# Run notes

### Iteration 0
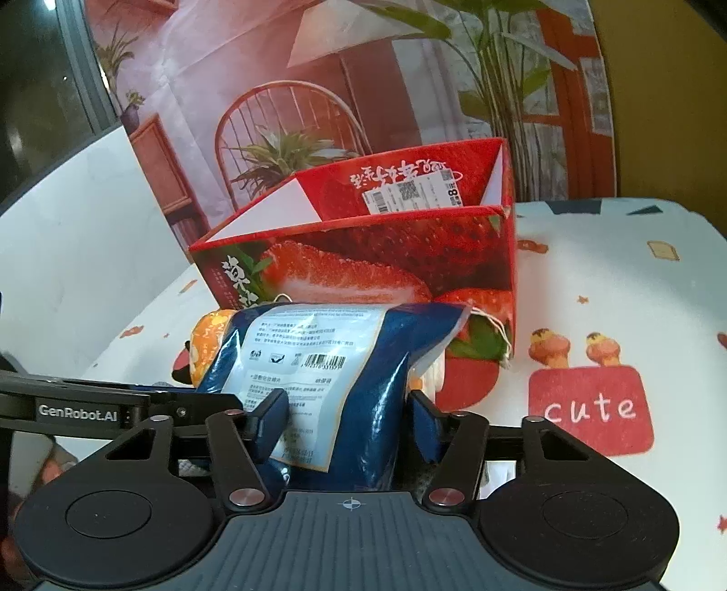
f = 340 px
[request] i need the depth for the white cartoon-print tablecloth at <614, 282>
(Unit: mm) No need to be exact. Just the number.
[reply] 262
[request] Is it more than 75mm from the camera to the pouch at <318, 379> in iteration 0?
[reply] yes

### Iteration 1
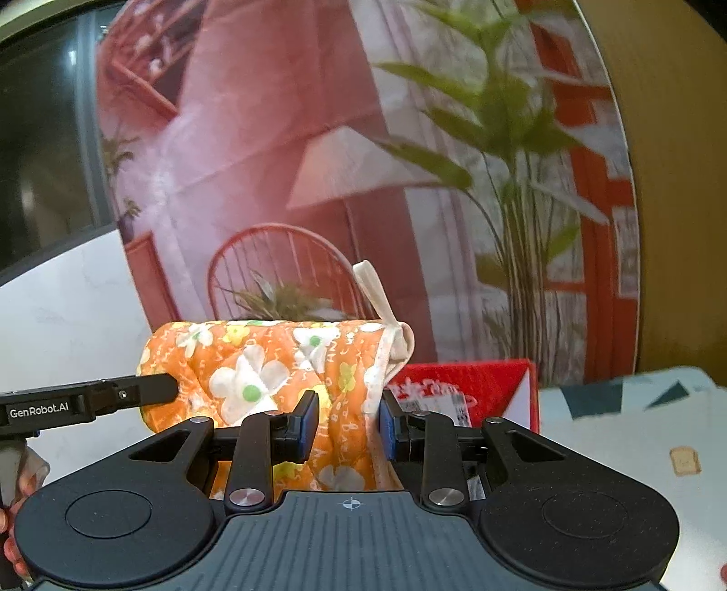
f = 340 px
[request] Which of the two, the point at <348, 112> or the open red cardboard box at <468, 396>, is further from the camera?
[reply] point at <348, 112>
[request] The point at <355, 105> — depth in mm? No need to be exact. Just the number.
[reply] 486

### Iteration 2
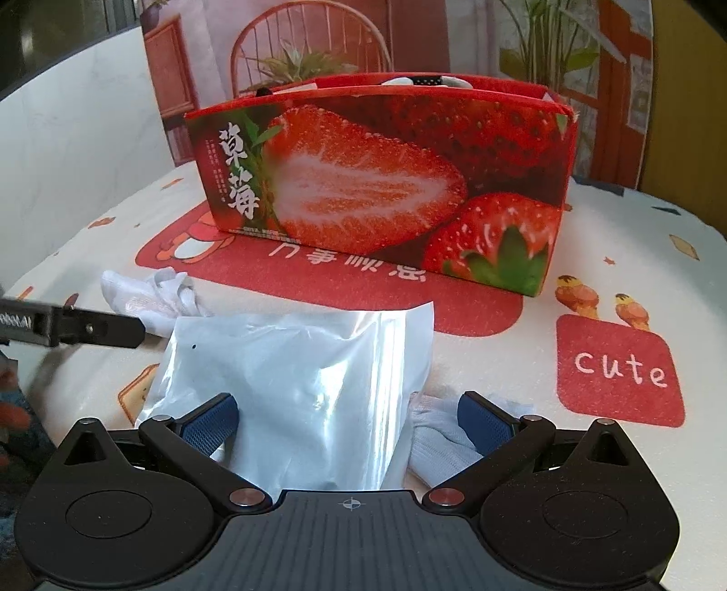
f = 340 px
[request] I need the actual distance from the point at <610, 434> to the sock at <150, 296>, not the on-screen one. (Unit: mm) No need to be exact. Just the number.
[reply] 250
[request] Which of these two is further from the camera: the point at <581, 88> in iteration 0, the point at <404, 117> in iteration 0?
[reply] point at <404, 117> in iteration 0
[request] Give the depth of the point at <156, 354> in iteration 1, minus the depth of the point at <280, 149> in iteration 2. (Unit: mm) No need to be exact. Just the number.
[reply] -35
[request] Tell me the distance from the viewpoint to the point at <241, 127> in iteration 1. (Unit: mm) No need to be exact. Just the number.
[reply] 575
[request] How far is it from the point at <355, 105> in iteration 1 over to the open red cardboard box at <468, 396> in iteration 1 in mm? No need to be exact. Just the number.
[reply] 474
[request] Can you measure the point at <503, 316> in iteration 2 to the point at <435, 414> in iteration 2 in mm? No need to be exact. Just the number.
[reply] 95
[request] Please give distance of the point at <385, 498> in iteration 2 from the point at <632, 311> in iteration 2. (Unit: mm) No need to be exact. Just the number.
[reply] 238
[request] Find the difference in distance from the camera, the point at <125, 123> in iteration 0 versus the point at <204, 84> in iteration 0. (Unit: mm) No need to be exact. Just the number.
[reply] 133
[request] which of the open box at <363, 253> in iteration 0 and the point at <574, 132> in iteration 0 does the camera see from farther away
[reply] point at <574, 132> in iteration 0
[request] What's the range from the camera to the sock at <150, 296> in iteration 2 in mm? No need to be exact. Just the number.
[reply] 204
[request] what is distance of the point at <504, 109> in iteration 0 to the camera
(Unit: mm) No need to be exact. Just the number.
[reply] 481
